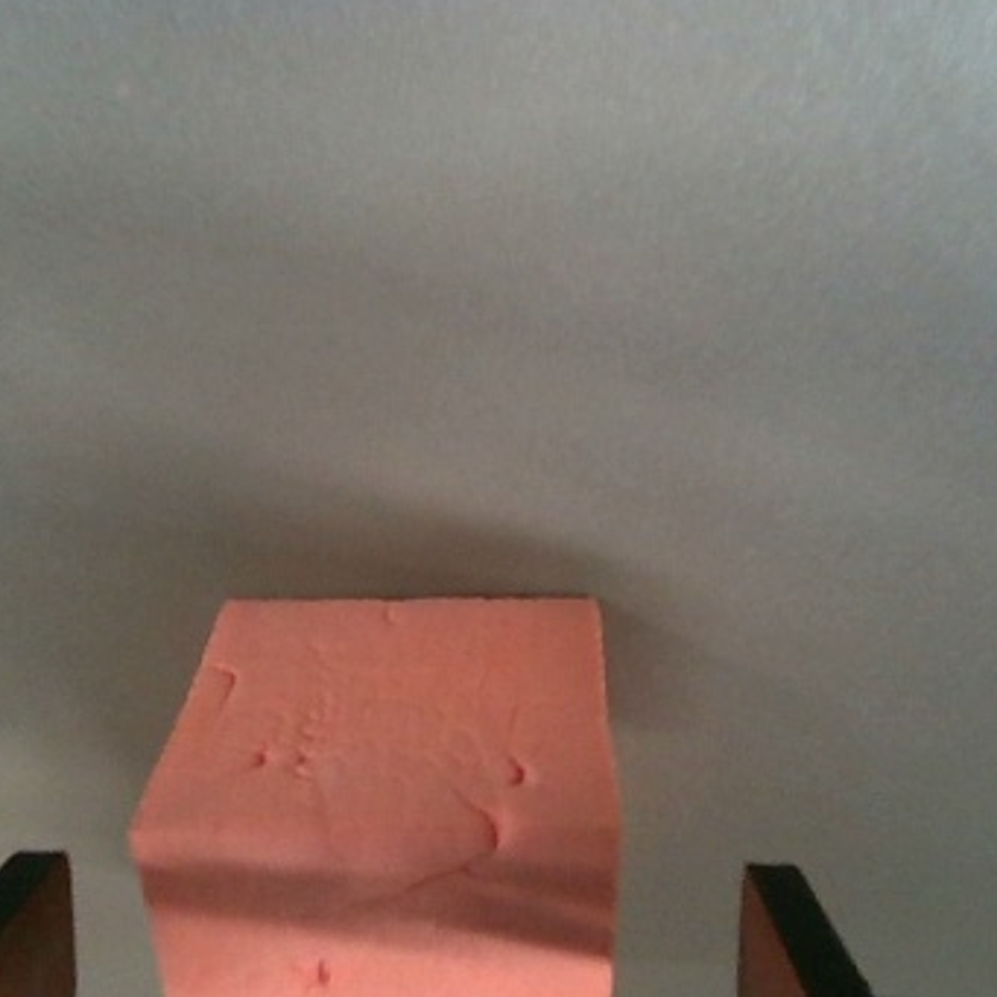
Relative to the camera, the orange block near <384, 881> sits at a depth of 0.133 meters.
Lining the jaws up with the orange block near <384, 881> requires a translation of 0.001 meters to the left and 0.020 meters up.
